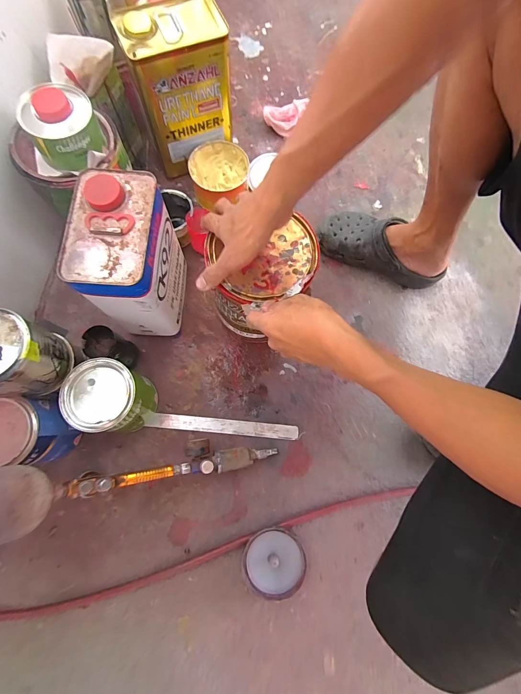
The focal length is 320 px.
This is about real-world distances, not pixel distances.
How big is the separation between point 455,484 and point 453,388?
0.132m

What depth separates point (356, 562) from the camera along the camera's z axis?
56.5 centimetres

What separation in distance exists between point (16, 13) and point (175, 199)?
344 mm

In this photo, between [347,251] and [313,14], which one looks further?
[313,14]

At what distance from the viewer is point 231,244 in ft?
1.242

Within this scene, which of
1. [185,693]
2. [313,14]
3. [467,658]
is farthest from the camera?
[313,14]

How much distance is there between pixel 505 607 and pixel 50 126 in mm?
763

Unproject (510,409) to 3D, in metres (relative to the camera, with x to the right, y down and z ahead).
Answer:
(0.206, 0.052, 0.265)

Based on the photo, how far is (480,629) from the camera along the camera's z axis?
0.925ft

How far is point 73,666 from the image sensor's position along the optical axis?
0.513 m

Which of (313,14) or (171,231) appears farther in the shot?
(313,14)

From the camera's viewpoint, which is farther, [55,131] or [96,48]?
[96,48]

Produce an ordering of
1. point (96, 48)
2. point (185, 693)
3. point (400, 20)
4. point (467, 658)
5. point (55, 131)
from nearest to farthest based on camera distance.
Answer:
point (400, 20) → point (467, 658) → point (55, 131) → point (185, 693) → point (96, 48)

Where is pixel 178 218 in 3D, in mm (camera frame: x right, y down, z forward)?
(-177, -275, 689)

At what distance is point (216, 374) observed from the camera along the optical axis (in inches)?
24.59

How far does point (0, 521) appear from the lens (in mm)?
374

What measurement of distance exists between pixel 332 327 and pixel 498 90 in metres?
0.280

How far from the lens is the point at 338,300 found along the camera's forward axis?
0.680 meters

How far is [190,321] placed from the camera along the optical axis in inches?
25.55

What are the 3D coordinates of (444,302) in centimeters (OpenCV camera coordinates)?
(38.9, -9.4, 67.8)

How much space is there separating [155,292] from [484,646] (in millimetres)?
518

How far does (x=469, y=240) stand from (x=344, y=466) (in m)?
0.571

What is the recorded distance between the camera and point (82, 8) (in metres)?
0.560
